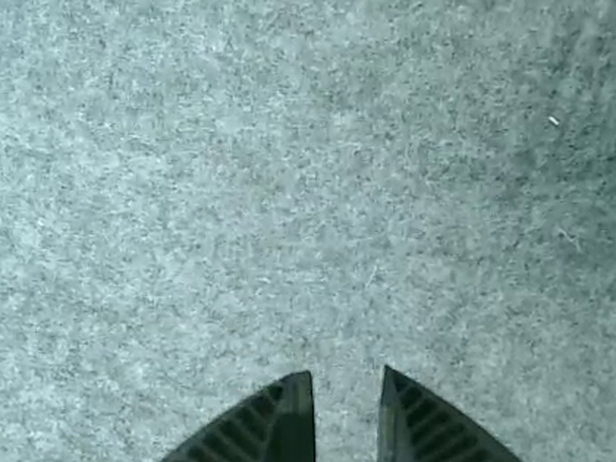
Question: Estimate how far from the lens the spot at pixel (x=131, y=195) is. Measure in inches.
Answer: 9.4in.

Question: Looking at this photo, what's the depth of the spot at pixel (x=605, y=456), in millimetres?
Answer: 211mm.

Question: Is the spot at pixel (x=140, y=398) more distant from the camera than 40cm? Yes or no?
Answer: No.

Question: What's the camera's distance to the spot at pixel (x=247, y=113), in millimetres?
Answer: 226mm.

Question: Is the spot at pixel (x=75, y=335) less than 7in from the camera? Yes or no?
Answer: No.

